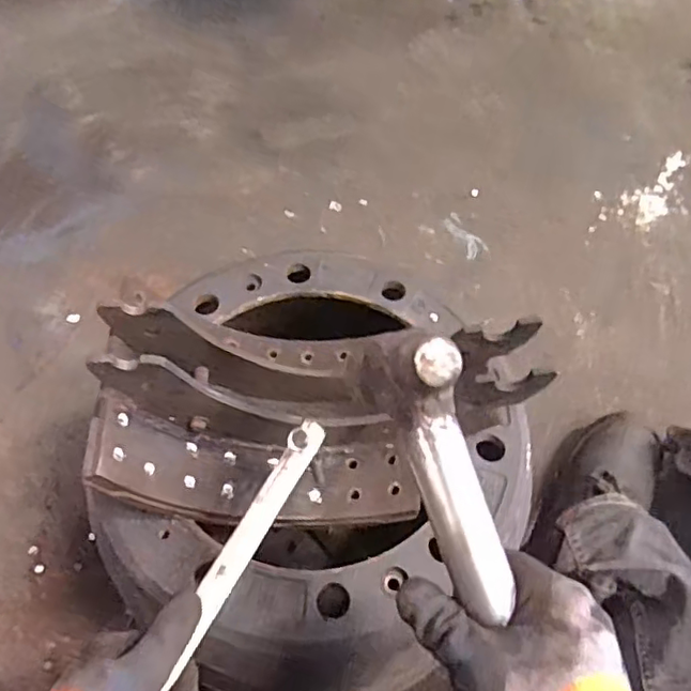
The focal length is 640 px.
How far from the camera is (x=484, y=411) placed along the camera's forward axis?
571 mm

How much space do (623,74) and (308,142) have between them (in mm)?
697

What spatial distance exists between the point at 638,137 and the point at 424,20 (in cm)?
54.8

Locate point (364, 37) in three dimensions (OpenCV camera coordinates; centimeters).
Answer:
(4.1, -67.3, 141.1)

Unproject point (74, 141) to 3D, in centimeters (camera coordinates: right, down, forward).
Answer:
(-49.2, -37.0, 117.0)

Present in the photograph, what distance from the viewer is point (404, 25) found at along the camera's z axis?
4.730 ft

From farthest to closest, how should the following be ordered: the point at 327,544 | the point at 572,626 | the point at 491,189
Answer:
1. the point at 491,189
2. the point at 327,544
3. the point at 572,626

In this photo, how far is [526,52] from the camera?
1.396m

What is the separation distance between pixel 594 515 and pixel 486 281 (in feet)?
1.491

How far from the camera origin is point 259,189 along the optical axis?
1.141m

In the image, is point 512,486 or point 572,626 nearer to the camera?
point 572,626

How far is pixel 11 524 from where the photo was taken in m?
0.800

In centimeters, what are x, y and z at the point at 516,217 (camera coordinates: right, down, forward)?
(29.5, -22.1, 111.6)

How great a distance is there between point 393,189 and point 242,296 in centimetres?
56.0

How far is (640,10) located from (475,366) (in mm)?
1341

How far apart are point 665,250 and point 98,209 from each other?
0.961 meters

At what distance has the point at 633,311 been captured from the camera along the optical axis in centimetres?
102.0

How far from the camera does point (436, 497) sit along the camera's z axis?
35.0 cm

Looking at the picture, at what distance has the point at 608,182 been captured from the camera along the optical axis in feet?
3.858

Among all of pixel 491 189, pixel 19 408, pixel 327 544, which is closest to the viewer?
pixel 327 544

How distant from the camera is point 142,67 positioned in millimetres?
1269

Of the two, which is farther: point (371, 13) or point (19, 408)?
point (371, 13)

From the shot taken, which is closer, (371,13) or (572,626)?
(572,626)
